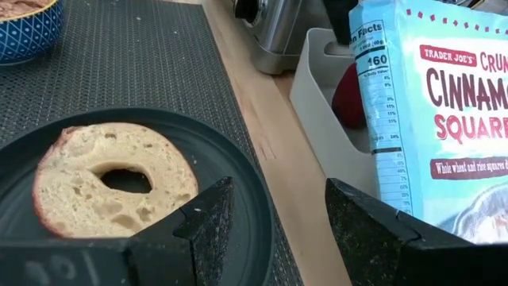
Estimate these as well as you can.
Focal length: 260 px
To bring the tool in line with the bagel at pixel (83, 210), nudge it left.
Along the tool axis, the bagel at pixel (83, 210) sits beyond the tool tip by 3.5 centimeters.
